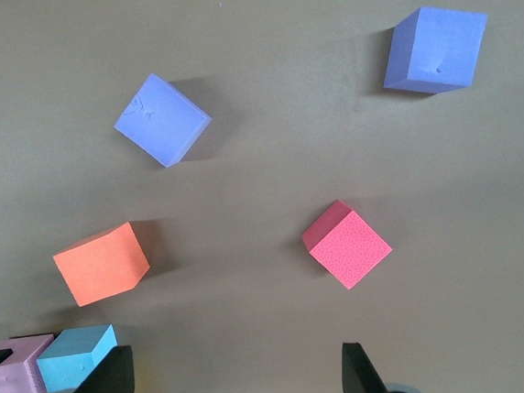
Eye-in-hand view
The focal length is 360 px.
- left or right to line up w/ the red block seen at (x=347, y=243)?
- Right.
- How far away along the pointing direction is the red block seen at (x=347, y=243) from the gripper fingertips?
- 190 mm.
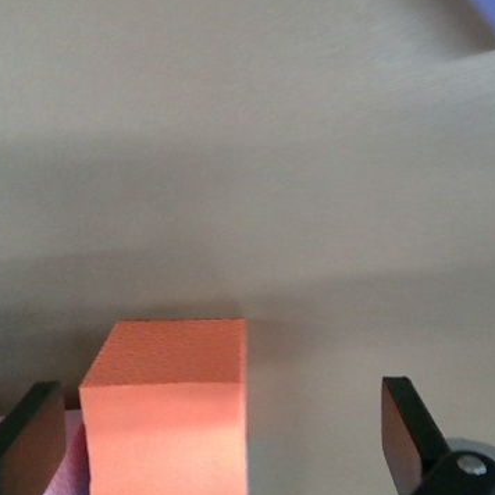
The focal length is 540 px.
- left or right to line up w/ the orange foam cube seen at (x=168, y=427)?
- Left.
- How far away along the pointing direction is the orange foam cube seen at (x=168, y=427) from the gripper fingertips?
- 30 mm.
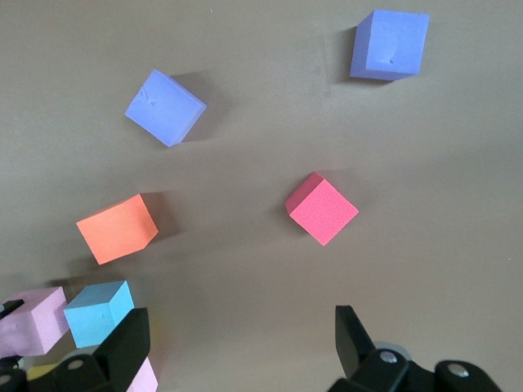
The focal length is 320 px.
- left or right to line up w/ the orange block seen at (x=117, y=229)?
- Left.
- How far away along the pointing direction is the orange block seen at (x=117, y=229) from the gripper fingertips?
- 218 mm.
